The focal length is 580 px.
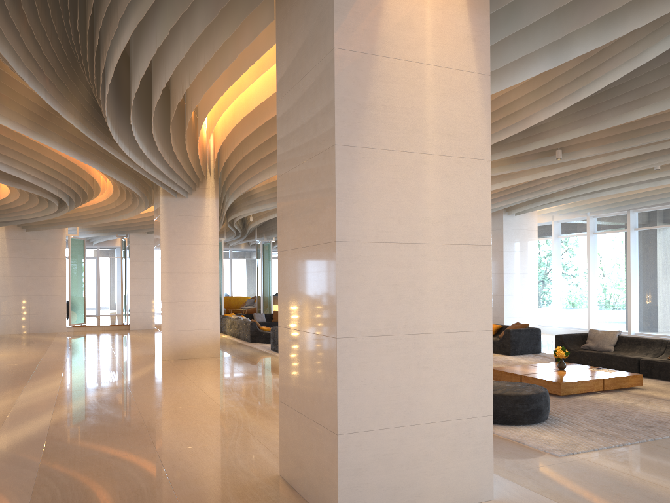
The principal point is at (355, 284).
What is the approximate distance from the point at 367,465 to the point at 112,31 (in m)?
3.89

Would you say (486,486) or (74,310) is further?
(74,310)

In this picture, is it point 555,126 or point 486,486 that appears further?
point 555,126

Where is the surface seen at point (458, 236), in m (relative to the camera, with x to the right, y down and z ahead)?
(0.74, -0.35, 4.15)

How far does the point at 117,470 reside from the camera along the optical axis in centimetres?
503

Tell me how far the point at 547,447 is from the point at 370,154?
3462 millimetres

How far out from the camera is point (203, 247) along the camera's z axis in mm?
12822

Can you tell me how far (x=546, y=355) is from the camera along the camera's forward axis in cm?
1257

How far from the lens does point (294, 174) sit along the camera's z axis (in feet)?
14.7

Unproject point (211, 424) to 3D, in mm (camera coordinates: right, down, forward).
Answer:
(-1648, 1603, 6666)

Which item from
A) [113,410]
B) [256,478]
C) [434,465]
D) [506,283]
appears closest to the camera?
[434,465]

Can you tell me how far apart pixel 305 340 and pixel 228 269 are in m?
26.8

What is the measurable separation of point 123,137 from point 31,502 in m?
5.40

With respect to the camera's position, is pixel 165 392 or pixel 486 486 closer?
pixel 486 486

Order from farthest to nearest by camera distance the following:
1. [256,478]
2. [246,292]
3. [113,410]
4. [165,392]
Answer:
1. [246,292]
2. [165,392]
3. [113,410]
4. [256,478]

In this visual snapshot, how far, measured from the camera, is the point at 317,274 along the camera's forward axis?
4046 mm

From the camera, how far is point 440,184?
4.09m

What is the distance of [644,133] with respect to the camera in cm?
785

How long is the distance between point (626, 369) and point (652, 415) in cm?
318

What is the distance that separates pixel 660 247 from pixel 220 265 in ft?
51.2

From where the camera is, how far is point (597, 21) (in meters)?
4.71

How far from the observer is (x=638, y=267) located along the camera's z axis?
50.7 feet

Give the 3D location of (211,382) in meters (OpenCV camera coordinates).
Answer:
(-2.39, 1.61, 9.61)
